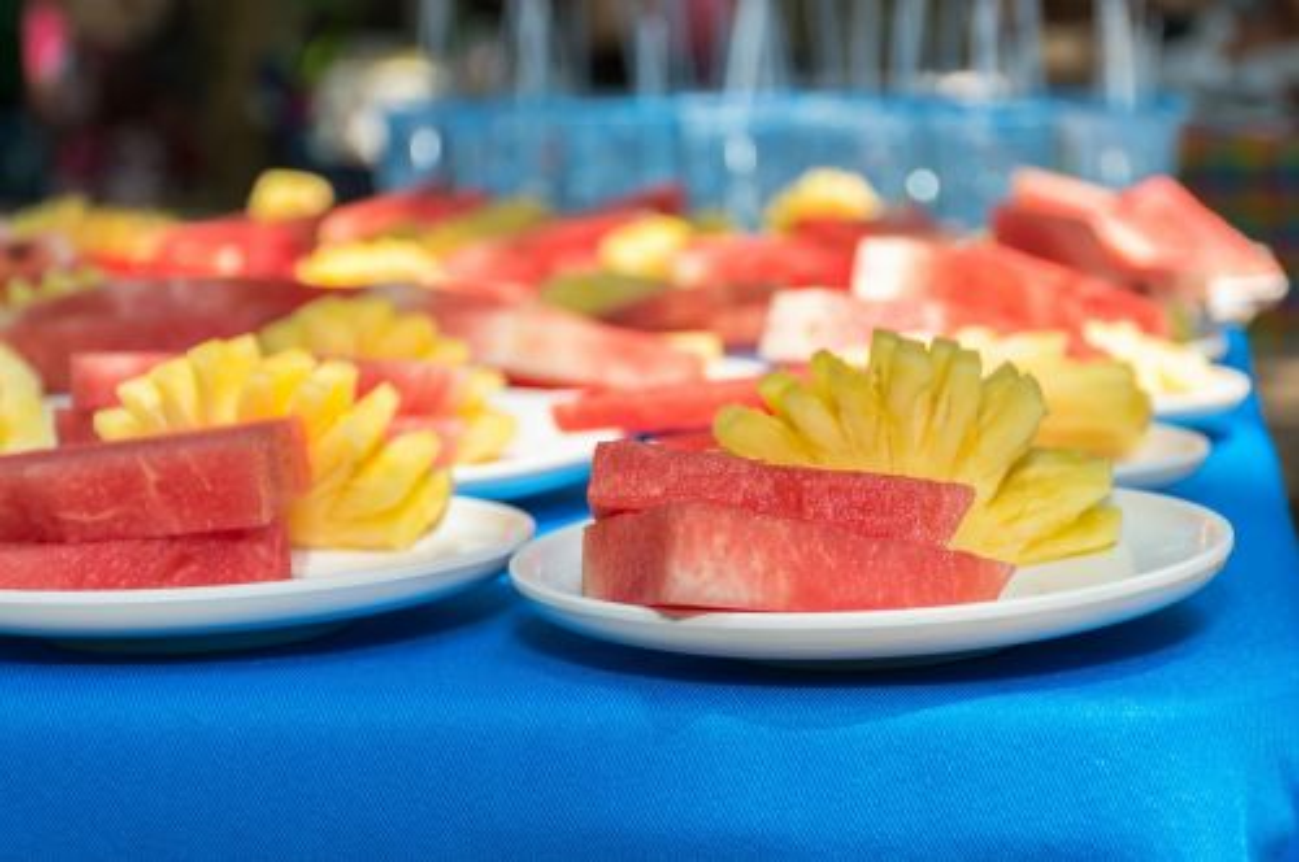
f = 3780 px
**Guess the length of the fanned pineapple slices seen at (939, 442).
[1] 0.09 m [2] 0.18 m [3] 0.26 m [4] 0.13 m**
4

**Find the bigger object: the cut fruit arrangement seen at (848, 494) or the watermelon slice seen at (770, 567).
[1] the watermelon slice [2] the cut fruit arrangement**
2

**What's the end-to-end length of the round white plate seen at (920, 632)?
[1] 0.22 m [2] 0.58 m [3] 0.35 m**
1

